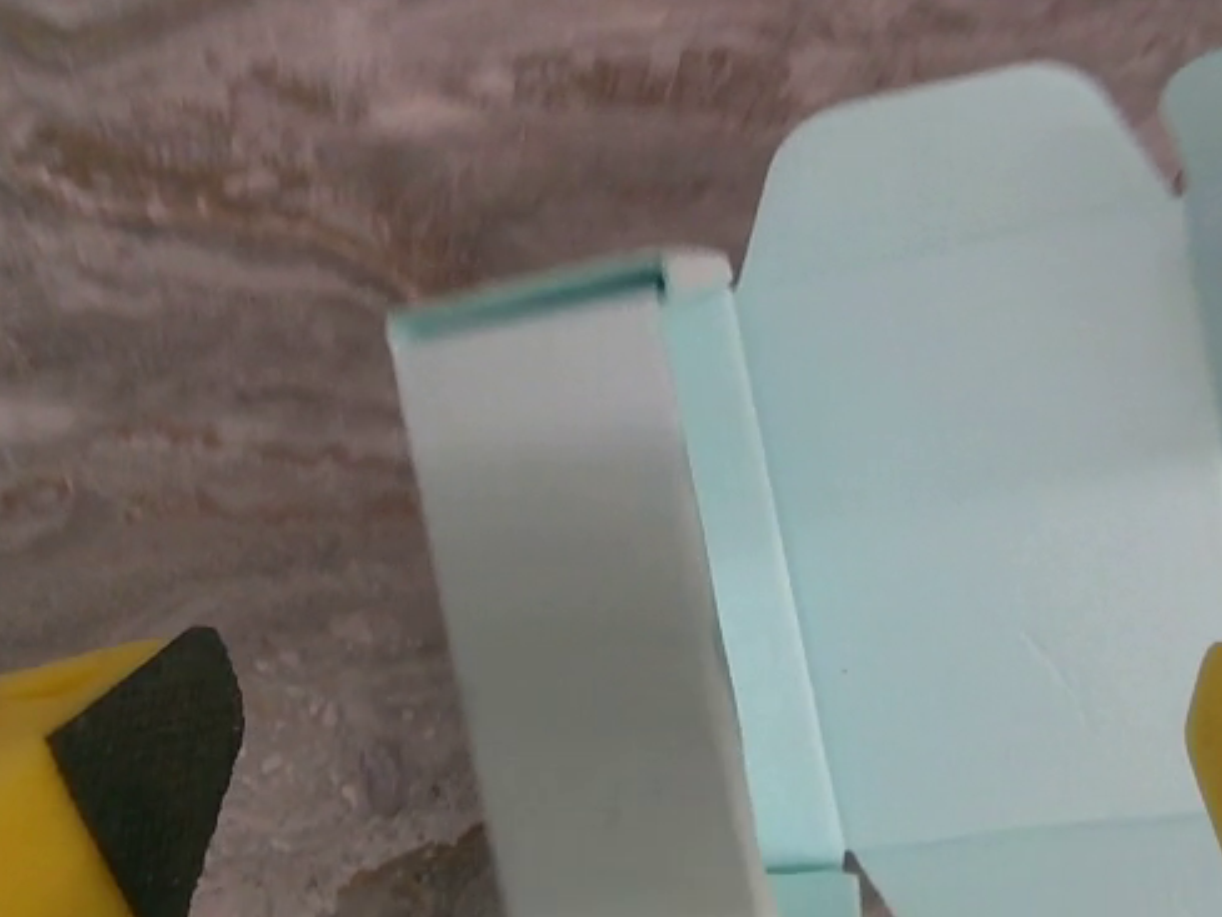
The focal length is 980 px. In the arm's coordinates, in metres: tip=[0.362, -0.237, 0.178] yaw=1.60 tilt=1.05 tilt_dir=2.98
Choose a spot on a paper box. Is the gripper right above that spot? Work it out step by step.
Paper box: pixel (978, 453)
Where the gripper would land: (573, 788)
Error right in the picture ≈ 0.089 m
Error up in the picture ≈ 0.074 m
Picture right, in the arm's axes = (cos(yaw), sin(yaw)) = (cos(1.60), sin(1.60)) = (-0.029, 1.000)
Picture up, in the arm's axes = (-sin(yaw), cos(yaw)) = (-1.000, -0.029)
Move = error right * picture right + error up * picture up = 0.089 * (-0.029, 1.000) + 0.074 * (-1.000, -0.029) = (-0.077, 0.087) m
Target = tip + move = (0.362, -0.237) + (-0.077, 0.087) = (0.285, -0.150) m
Length of the move = sqrt((-0.077)^2 + 0.087^2) = 0.116 m
Lined up (within 0.02 m)? 0.116 >= 0.02, so no
